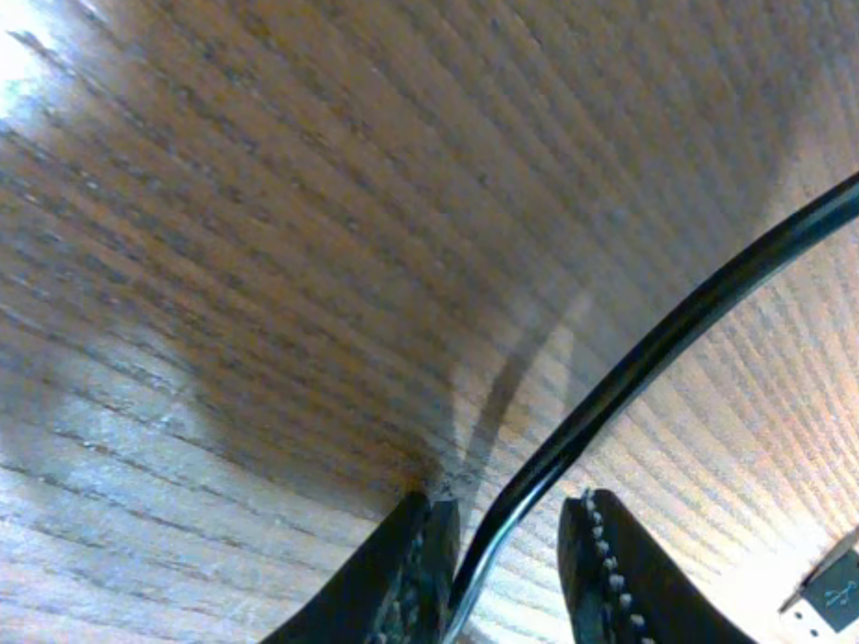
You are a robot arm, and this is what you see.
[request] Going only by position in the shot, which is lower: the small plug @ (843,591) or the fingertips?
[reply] the small plug @ (843,591)
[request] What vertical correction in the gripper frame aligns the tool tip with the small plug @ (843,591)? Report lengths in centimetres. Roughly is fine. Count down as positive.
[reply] 9
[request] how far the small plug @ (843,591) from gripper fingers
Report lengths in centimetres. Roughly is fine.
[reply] 15
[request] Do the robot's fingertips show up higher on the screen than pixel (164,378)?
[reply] no
